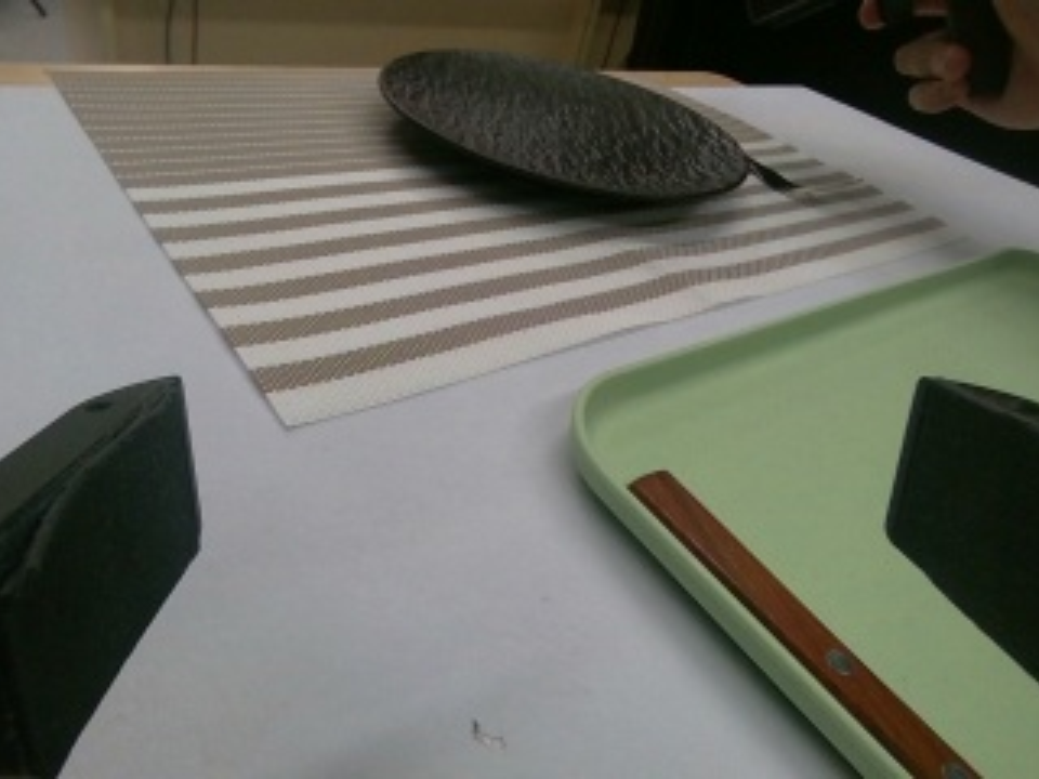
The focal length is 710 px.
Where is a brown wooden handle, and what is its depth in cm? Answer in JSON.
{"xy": [875, 705], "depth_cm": 14.6}
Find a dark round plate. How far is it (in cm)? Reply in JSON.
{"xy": [576, 128], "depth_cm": 42.4}
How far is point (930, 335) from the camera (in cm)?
31.0
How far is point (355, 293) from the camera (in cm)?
25.2
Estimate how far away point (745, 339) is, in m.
0.257
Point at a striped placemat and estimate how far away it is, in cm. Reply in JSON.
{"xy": [394, 271], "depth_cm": 26.9}
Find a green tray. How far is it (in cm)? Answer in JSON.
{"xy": [767, 413], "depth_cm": 24.1}
